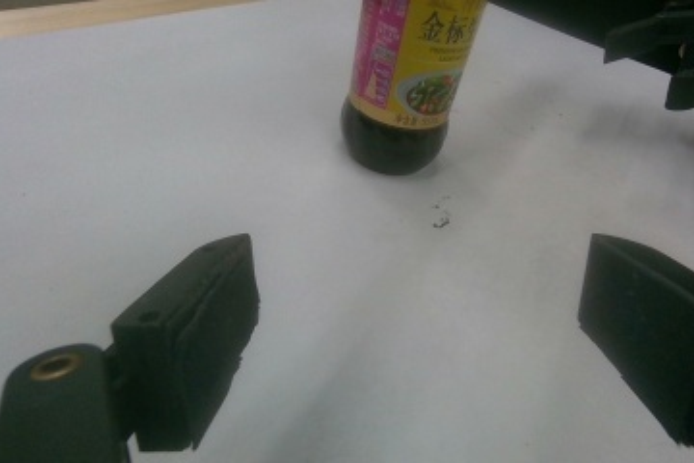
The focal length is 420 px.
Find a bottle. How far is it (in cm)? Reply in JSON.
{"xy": [415, 33], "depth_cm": 19.4}
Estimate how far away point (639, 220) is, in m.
0.272
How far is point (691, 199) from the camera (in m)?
0.306
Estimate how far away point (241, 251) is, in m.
0.087
